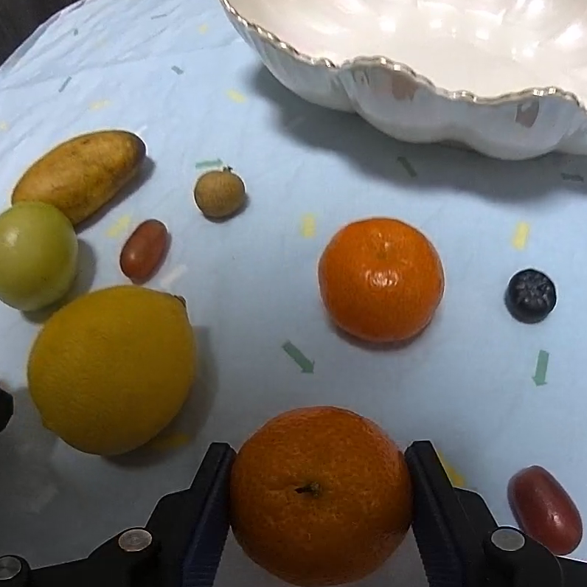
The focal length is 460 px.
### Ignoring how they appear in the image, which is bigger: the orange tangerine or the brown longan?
orange tangerine

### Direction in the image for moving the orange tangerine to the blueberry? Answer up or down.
up

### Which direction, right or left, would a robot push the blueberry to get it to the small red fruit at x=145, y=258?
left

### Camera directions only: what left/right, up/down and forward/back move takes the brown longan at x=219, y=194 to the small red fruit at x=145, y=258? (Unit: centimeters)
3.1 to the left, 2.9 down, 0.7 back

